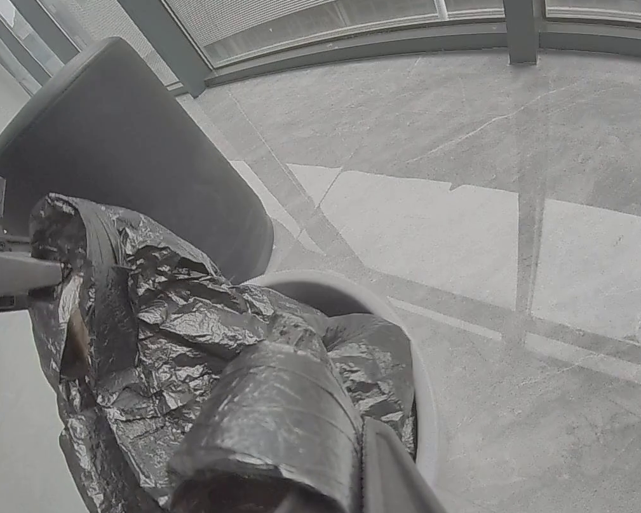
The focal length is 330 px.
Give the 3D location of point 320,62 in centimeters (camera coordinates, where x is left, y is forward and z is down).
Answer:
(1.1, 104.3, -67.8)

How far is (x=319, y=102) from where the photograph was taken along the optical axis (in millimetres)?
907

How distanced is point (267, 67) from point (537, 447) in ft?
4.595

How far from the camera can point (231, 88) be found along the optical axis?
1.393 meters

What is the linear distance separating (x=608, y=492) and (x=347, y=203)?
58.7 centimetres

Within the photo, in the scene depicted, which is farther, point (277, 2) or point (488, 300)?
point (277, 2)

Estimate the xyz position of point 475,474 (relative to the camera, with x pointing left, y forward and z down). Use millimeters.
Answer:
(-167, 297, 244)

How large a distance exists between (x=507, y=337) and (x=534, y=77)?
0.586 meters

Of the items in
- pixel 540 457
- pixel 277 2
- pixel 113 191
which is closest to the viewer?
pixel 540 457

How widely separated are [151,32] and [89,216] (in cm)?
158.7

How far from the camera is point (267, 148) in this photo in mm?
889

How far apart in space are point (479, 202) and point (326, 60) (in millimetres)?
827

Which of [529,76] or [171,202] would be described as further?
[529,76]

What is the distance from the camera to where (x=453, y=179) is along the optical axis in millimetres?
526

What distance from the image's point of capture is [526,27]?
1.753ft

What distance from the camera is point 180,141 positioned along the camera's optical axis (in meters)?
0.447

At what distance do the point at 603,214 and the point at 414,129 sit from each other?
40.8cm

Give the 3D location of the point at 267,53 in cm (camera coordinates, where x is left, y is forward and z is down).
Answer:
(23.3, 120.4, -82.8)

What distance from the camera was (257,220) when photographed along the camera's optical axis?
603 millimetres

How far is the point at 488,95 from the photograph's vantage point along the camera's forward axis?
23.58 inches

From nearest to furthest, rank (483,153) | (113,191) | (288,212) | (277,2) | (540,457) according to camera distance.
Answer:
1. (540,457)
2. (113,191)
3. (483,153)
4. (288,212)
5. (277,2)

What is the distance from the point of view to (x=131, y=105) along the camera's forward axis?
0.368m

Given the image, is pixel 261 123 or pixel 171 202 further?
pixel 261 123
